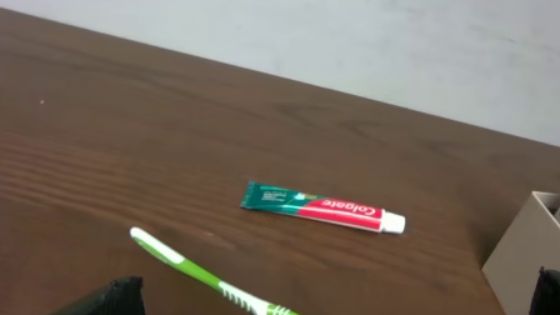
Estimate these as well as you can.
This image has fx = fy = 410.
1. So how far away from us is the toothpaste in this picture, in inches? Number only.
14.3
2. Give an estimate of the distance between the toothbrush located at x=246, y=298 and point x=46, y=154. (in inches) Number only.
9.1
